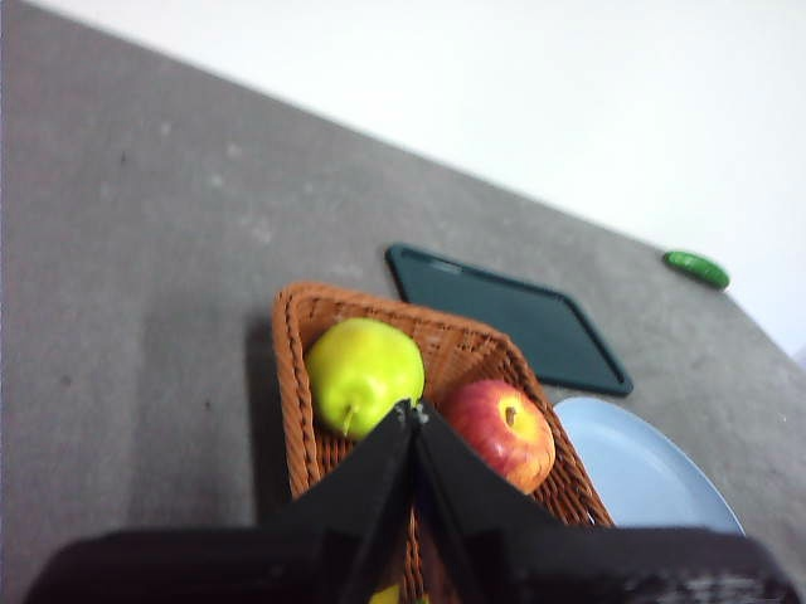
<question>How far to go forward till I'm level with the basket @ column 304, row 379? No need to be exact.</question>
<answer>6 inches</answer>
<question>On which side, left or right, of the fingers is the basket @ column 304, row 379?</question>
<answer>Left</answer>
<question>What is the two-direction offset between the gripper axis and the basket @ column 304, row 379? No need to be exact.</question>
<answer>Left: 2 inches and down: 3 inches</answer>
